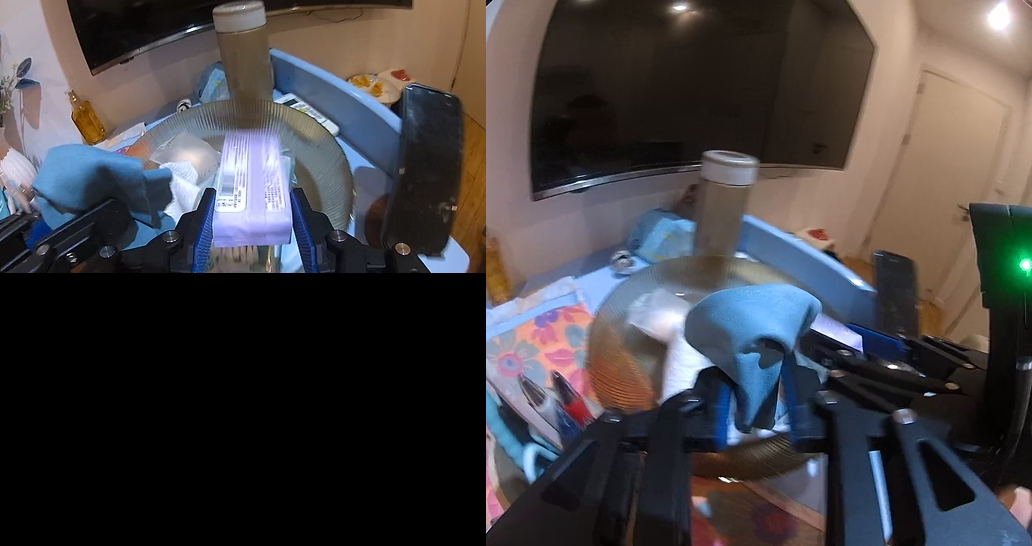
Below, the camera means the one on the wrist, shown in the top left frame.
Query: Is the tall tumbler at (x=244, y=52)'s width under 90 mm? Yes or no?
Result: yes
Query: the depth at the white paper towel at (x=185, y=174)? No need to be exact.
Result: 22 cm
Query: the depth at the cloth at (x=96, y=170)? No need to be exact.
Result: 7 cm
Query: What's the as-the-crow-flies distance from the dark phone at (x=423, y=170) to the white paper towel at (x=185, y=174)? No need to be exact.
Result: 24 cm
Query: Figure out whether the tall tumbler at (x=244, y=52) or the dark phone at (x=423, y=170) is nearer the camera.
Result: the dark phone
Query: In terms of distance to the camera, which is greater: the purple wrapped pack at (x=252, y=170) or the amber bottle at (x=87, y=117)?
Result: the amber bottle
